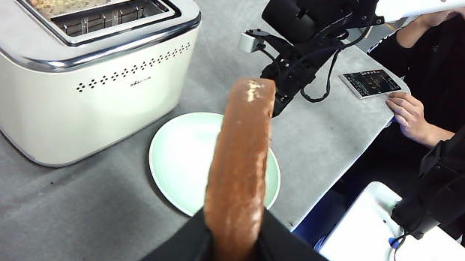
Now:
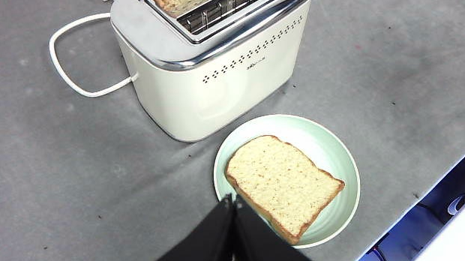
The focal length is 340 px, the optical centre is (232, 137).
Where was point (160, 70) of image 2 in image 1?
[23, 70]
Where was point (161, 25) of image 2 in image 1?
[30, 22]
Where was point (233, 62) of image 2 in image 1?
[115, 74]
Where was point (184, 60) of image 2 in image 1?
[56, 60]
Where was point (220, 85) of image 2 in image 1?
[98, 99]
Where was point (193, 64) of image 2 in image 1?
[67, 66]
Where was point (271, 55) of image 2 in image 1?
[157, 76]
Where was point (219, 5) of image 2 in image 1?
[103, 17]
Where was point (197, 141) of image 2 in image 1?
[64, 166]
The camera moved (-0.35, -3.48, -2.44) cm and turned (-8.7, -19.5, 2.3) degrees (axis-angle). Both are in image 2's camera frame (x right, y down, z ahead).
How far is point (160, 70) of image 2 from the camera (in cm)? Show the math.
Match in image 1: (23, 70)
Lens distortion: small
Corrected for the turn = (23, 70) rotated by (8.7, 19.5, -2.3) degrees = (152, 32)
Parallax in y = 32 − 70 = -38 px
Pixels from centre = 32 − 137 = -105 px
Depth = (focal length × move down − pixels from centre × move ahead) / parallax = (340 × (-3.48) − (-105) × (-2.44)) / (-38) = (-1183.2 − 256.2) / (-38) = -1439.4 / (-38) = 37.9 cm
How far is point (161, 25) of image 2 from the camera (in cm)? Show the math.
Match in image 1: (30, 22)
Lens distortion: small
Corrected for the turn = (30, 22) rotated by (8.7, 19.5, -2.3) degrees = (153, -14)
Parallax in y = -14 − 25 = -39 px
Pixels from centre = -14 − 137 = -151 px
Depth = (focal length × move down − pixels from centre × move ahead) / parallax = (340 × (-3.48) − (-151) × (-2.44)) / (-39) = (-1183.2 − 368.44) / (-39) = -1551.64 / (-39) = 39.8 cm
